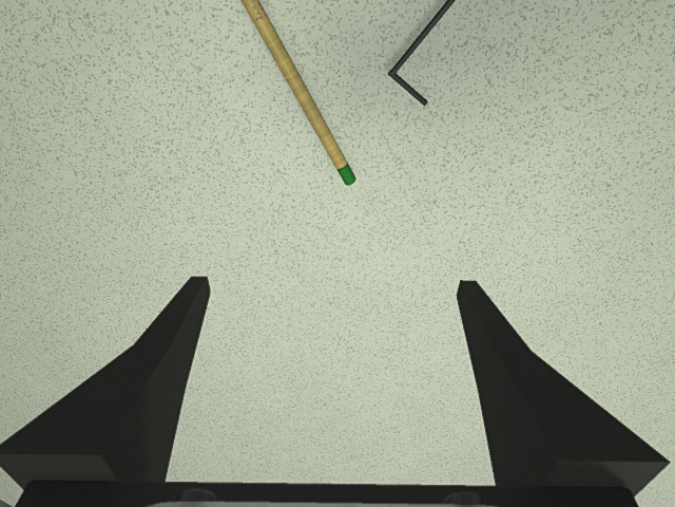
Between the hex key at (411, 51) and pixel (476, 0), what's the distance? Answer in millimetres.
About 35 mm
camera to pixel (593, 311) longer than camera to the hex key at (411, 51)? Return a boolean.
True
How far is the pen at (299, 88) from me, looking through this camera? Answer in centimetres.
About 21.5 cm
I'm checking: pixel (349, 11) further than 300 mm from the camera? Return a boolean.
False
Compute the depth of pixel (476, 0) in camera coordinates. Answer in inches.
About 7.7 in
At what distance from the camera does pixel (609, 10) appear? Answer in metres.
About 0.194 m
